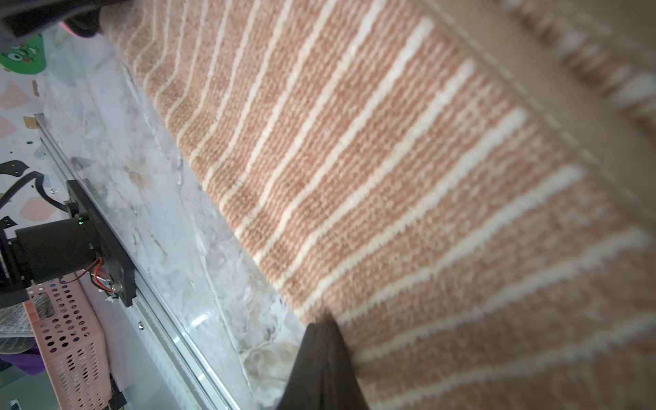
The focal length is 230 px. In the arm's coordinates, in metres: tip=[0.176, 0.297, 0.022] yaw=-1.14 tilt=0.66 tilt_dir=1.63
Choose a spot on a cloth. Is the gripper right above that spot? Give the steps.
Cloth: at (422, 175)
Where the gripper would land: (330, 328)
Gap right in the picture ≈ 0.031 m
Gap up in the picture ≈ 0.064 m
Picture right, in the arm's axes = (cos(yaw), sin(yaw)) = (cos(-1.14), sin(-1.14)) = (0.418, -0.909)
Picture up, in the arm's axes = (-sin(yaw), cos(yaw)) = (0.909, 0.418)
Move = gap right * picture right + gap up * picture up = 0.031 * (0.418, -0.909) + 0.064 * (0.909, 0.418) = (0.071, -0.001) m
Goal = tip + move = (0.176, 0.297) + (0.071, -0.001) = (0.247, 0.296) m
Distance to move = sqrt(0.071^2 + (-0.001)^2) = 0.071 m
Lined up (within 0.02 m)? 0.071 >= 0.02, so no
